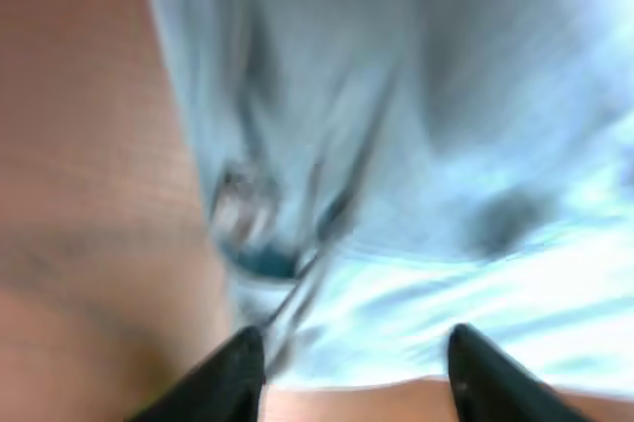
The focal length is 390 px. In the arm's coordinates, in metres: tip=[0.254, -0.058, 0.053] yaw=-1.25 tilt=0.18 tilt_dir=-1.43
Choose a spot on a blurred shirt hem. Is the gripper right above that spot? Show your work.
Blurred shirt hem: pixel (473, 171)
Going straight down, the gripper lands at: (324, 210)
Offset right in the picture ≈ 0.061 m
Offset up in the picture ≈ 0.013 m
Picture right, in the arm's axes = (cos(yaw), sin(yaw)) = (cos(-1.25), sin(-1.25)) = (0.315, -0.949)
Picture up, in the arm's axes = (-sin(yaw), cos(yaw)) = (0.949, 0.315)
Move = offset right × picture right + offset up × picture up = 0.061 × (0.315, -0.949) + 0.013 × (0.949, 0.315) = (0.032, -0.054) m
Goal = tip + move = (0.254, -0.058) + (0.032, -0.054) = (0.286, -0.112) m
Distance to move = √(0.032² + (-0.054)²) = 0.063 m
Lined up (within 0.02 m)? 0.063 ≥ 0.02, so no
